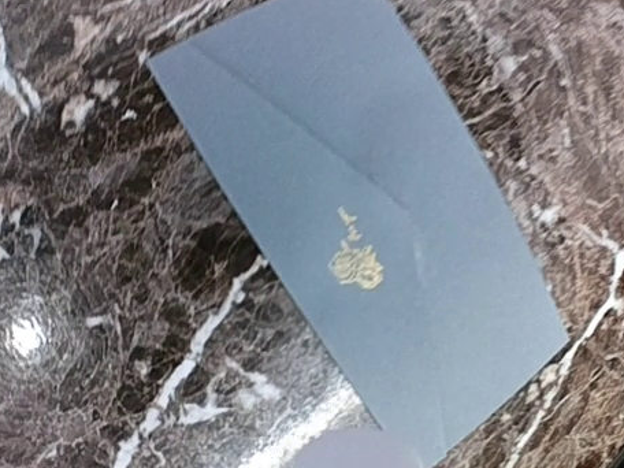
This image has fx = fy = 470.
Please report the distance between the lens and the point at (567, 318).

Roughly 22.2cm

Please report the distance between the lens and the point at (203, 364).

Roughly 17.9cm

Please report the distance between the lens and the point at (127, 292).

Roughly 17.3cm

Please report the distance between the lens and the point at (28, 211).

Roughly 16.4cm

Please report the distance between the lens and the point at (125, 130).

Roughly 17.4cm

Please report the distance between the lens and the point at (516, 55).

Roughly 21.7cm

